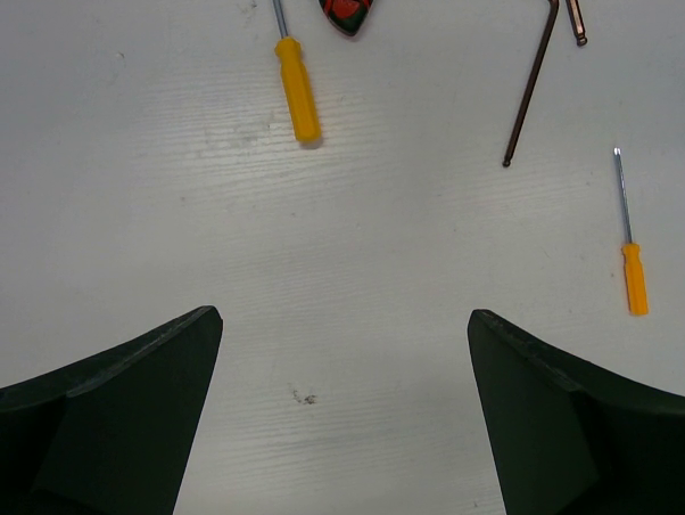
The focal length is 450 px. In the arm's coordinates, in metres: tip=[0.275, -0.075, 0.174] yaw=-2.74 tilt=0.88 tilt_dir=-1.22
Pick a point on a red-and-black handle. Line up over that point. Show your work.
Red-and-black handle: at (345, 3)
Going straight down, the gripper lands at: (339, 290)
Error right in the image ≈ 0.003 m
Error up in the image ≈ 0.187 m
Image right, in the arm's axes = (cos(yaw), sin(yaw)) = (cos(-2.74), sin(-2.74)) = (-0.920, -0.391)
Image up, in the arm's axes = (-sin(yaw), cos(yaw)) = (0.391, -0.920)
Move = error right · image right + error up · image up = 0.003 · (-0.920, -0.391) + 0.187 · (0.391, -0.920) = (0.070, -0.173) m
Target = tip + move = (0.275, -0.075) + (0.070, -0.173) = (0.345, -0.248) m
Length of the move = √(0.070² + (-0.173)²) = 0.187 m
Already lined up (within 0.02 m)? 0.187 ≥ 0.02, so no
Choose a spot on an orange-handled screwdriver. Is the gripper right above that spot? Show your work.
Orange-handled screwdriver: at (297, 86)
Going straight down, the gripper lands at: (339, 290)
Error right in the image ≈ -0.028 m
Error up in the image ≈ 0.134 m
Image right, in the arm's axes = (cos(yaw), sin(yaw)) = (cos(-2.74), sin(-2.74)) = (-0.920, -0.391)
Image up, in the arm's axes = (-sin(yaw), cos(yaw)) = (0.391, -0.920)
Move = error right · image right + error up · image up = -0.028 · (-0.920, -0.391) + 0.134 · (0.391, -0.920) = (0.078, -0.112) m
Target = tip + move = (0.275, -0.075) + (0.078, -0.112) = (0.353, -0.187) m
Length of the move = √(0.078² + (-0.112)²) = 0.136 m
Lined up (within 0.02 m)? 0.136 ≥ 0.02, so no
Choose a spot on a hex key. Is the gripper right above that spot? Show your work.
Hex key: at (519, 122)
Going straight down, the gripper lands at: (339, 290)
Error right in the image ≈ 0.124 m
Error up in the image ≈ 0.116 m
Image right, in the arm's axes = (cos(yaw), sin(yaw)) = (cos(-2.74), sin(-2.74)) = (-0.920, -0.391)
Image up, in the arm's axes = (-sin(yaw), cos(yaw)) = (0.391, -0.920)
Move = error right · image right + error up · image up = 0.124 · (-0.920, -0.391) + 0.116 · (0.391, -0.920) = (-0.069, -0.155) m
Target = tip + move = (0.275, -0.075) + (-0.069, -0.155) = (0.206, -0.230) m
Length of the move = √((-0.069)² + (-0.155)²) = 0.170 m
Lined up (within 0.02 m)? 0.170 ≥ 0.02, so no
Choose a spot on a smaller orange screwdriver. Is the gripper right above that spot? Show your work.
Smaller orange screwdriver: at (633, 266)
Going straight down, the gripper lands at: (339, 290)
Error right in the image ≈ 0.205 m
Error up in the image ≈ 0.017 m
Image right, in the arm's axes = (cos(yaw), sin(yaw)) = (cos(-2.74), sin(-2.74)) = (-0.920, -0.391)
Image up, in the arm's axes = (-sin(yaw), cos(yaw)) = (0.391, -0.920)
Move = error right · image right + error up · image up = 0.205 · (-0.920, -0.391) + 0.017 · (0.391, -0.920) = (-0.182, -0.096) m
Target = tip + move = (0.275, -0.075) + (-0.182, -0.096) = (0.093, -0.171) m
Length of the move = √((-0.182)² + (-0.096)²) = 0.206 m
Lined up (within 0.02 m)? 0.206 ≥ 0.02, so no
